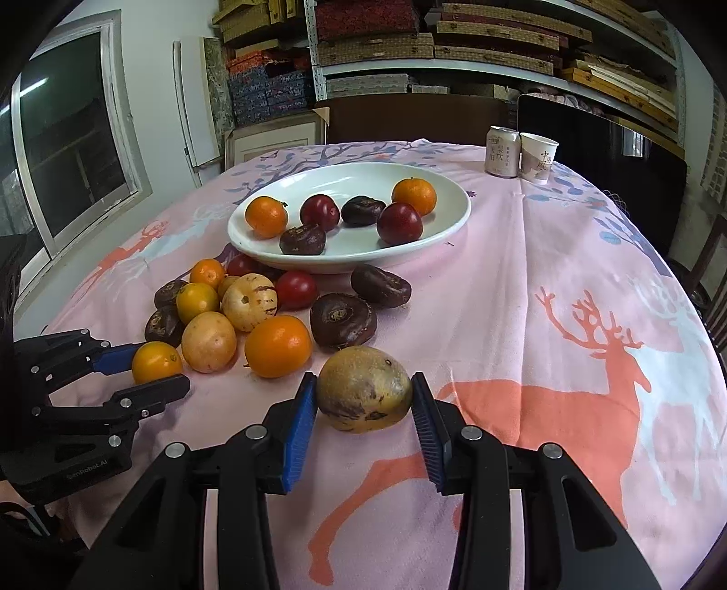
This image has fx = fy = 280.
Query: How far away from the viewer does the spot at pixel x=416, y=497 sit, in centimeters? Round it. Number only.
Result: 10
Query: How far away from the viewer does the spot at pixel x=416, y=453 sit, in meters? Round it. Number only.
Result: 0.12
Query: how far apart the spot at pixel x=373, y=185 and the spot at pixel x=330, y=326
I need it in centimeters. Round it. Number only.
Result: 26
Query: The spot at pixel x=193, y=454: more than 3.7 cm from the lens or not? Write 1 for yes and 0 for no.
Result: 1
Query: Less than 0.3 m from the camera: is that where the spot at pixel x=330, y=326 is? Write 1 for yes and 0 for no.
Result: 1
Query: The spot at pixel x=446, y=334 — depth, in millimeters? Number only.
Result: 175
